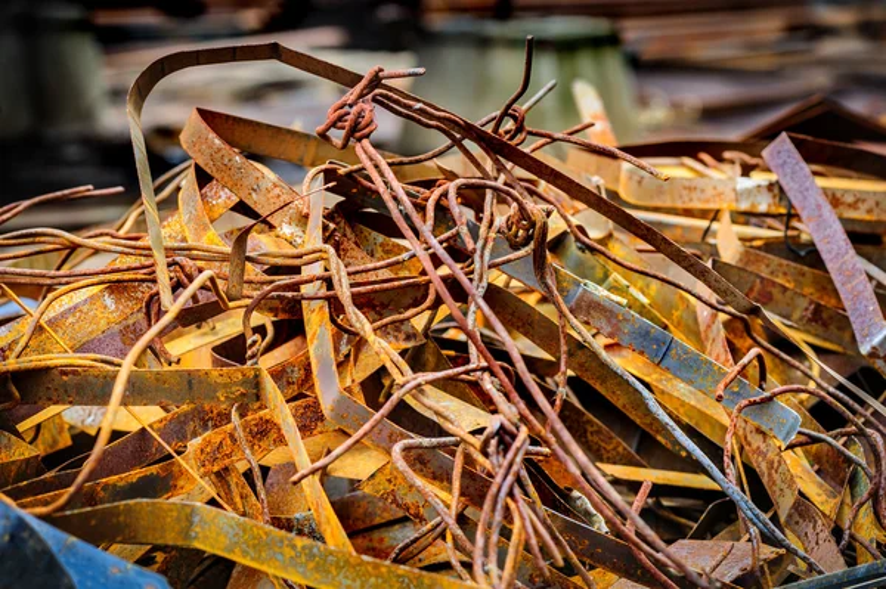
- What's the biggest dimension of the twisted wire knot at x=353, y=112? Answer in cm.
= 6.6
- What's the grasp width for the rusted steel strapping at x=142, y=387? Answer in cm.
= 2.3
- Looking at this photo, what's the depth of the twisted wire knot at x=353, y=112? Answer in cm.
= 108.9
